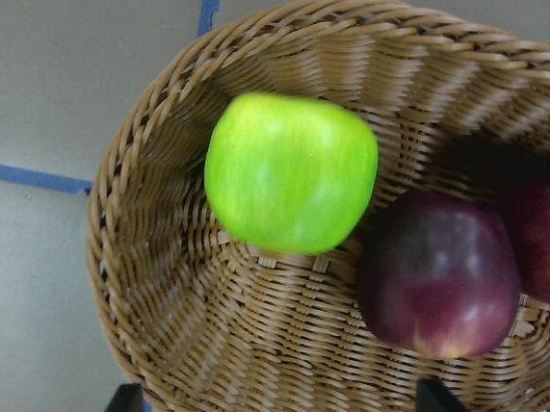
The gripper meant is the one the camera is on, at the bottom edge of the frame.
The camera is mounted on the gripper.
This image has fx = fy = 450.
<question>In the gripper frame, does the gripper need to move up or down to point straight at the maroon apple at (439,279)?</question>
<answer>up</answer>
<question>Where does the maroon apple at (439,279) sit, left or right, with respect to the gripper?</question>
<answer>right</answer>
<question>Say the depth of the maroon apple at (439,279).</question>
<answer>8.3 inches</answer>
